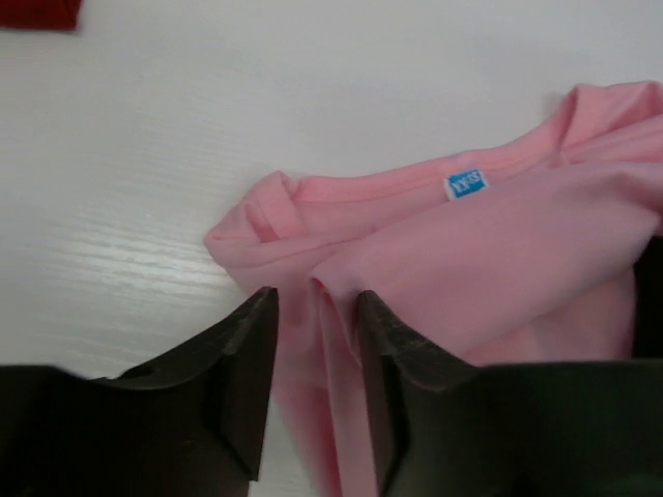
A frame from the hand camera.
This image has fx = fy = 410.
> For a person standing where the camera is and facing the same way, which hand, left or right, is nearer to the cloth at 512,271?
right
> If the camera swivels sideways, in which direction, left or right, does the cloth at 512,271 get centred before it is lost?
right
